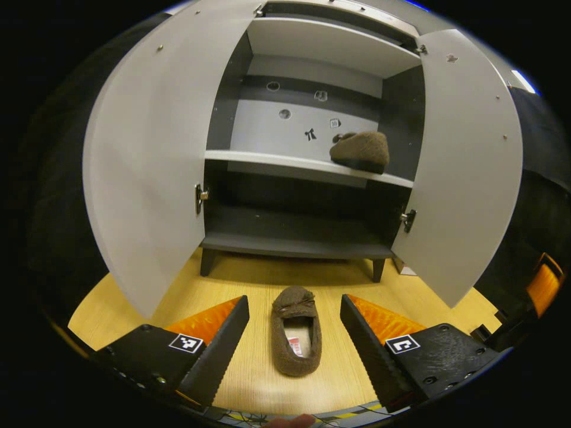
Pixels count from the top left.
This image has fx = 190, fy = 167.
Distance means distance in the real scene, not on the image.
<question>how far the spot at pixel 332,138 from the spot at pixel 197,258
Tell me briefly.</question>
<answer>599 millimeters or so.</answer>
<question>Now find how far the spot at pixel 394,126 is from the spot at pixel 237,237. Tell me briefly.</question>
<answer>Around 558 millimeters, point to point.</answer>
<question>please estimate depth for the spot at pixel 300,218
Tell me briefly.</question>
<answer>Maybe 574 millimeters.</answer>
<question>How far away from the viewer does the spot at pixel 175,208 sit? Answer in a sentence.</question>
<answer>That's 240 millimeters.</answer>
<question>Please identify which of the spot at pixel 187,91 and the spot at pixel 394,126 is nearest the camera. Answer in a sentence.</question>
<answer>That would be the spot at pixel 187,91.</answer>
